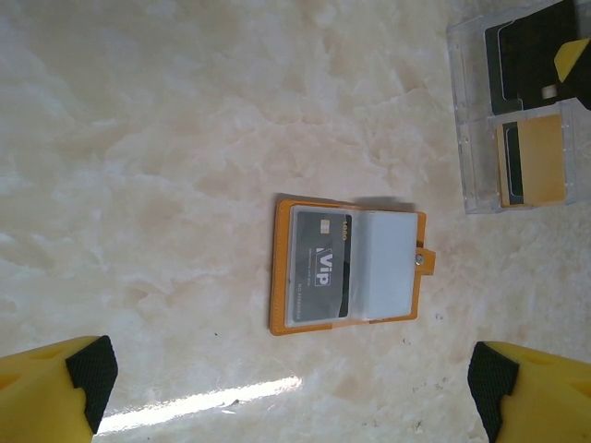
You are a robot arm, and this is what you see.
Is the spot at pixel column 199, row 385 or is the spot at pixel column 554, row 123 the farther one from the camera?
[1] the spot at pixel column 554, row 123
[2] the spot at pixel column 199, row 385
1
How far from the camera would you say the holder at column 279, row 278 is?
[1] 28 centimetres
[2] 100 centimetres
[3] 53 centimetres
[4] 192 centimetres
1
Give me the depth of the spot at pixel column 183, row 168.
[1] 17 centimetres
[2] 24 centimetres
2
